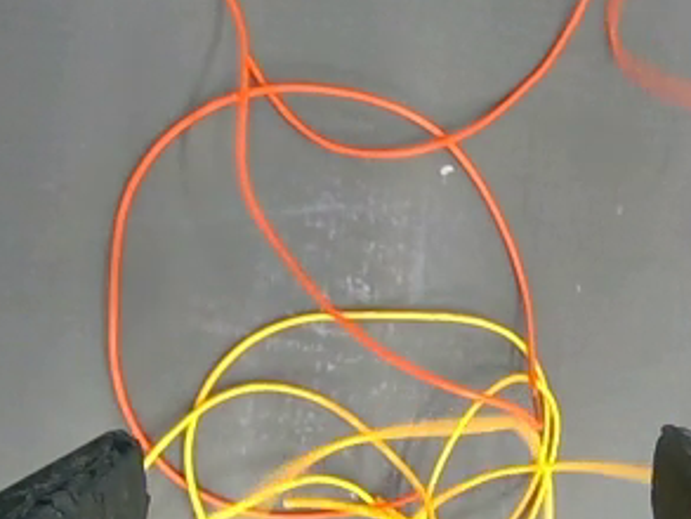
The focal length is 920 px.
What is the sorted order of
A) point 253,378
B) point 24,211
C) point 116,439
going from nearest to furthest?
point 116,439 < point 24,211 < point 253,378

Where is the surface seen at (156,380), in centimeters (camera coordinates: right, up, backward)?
(-4.9, -3.2, -23.9)

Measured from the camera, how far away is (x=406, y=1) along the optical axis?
25.4 centimetres

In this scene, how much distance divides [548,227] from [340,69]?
0.081m

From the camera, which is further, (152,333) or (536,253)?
(536,253)

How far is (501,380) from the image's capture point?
11.00 inches

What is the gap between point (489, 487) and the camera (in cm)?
28.2

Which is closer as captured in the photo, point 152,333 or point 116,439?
point 116,439

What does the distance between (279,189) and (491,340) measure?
81mm

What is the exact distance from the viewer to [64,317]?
0.751ft

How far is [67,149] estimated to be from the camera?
225 millimetres

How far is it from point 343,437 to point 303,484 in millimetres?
17

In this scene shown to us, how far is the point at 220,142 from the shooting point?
0.784 ft

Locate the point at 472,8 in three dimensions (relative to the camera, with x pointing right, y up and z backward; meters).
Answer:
(0.036, 0.070, -0.262)

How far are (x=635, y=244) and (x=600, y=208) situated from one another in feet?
0.061

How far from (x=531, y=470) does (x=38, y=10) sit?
0.192m

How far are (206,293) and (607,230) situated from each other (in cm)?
12.9

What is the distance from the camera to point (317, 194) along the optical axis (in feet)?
0.821

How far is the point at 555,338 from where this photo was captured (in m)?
0.285

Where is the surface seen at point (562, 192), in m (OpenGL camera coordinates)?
(0.066, 0.020, -0.280)

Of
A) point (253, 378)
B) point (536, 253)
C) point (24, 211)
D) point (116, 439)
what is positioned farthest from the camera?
point (536, 253)

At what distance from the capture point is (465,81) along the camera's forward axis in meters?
0.263

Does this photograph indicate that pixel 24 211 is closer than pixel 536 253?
Yes
